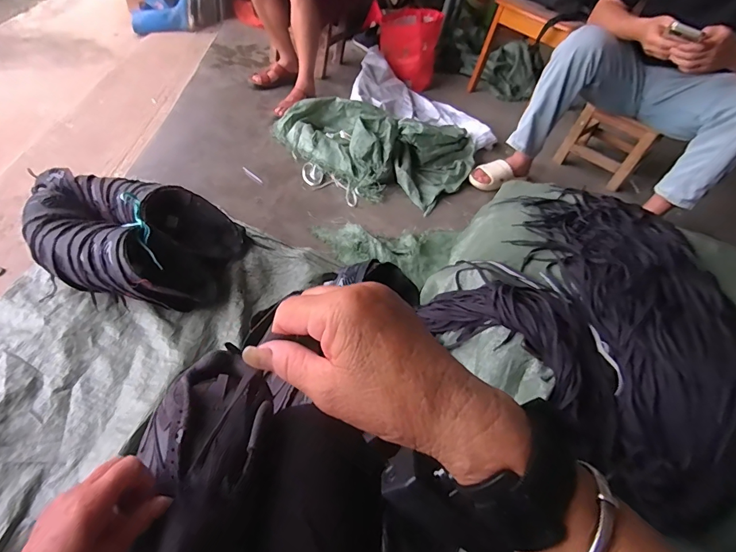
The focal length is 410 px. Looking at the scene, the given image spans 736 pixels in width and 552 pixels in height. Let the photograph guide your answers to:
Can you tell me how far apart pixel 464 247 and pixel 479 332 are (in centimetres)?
29.2

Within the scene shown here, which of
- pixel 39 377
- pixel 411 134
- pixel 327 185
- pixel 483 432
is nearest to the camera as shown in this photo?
pixel 483 432

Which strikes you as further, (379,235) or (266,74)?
(266,74)

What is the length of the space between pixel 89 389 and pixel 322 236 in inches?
29.31

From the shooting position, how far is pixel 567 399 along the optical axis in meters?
0.70

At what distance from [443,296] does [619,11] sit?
1254 mm

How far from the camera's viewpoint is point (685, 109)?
1.47 meters

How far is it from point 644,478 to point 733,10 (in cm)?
140.8

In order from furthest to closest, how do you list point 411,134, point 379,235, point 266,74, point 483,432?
1. point 266,74
2. point 411,134
3. point 379,235
4. point 483,432

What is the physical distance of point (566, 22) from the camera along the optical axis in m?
1.92

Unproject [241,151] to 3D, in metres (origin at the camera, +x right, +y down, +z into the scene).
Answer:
(-0.489, -0.476, 1.530)

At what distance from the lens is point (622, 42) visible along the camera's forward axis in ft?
4.55

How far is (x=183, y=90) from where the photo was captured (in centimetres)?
182.8

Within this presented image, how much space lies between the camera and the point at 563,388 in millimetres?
703

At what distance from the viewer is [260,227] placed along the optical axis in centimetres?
128.4

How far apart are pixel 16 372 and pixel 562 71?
1746 mm

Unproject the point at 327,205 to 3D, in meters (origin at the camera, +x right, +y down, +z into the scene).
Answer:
(-0.145, -0.243, 1.405)

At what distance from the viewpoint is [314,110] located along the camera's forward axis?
1716mm

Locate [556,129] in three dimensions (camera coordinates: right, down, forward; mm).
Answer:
(857, -679, 2008)

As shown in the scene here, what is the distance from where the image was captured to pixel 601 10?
1492mm

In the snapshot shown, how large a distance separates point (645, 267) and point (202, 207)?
96.1 cm

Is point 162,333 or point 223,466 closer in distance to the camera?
point 223,466

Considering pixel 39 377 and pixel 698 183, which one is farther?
pixel 698 183
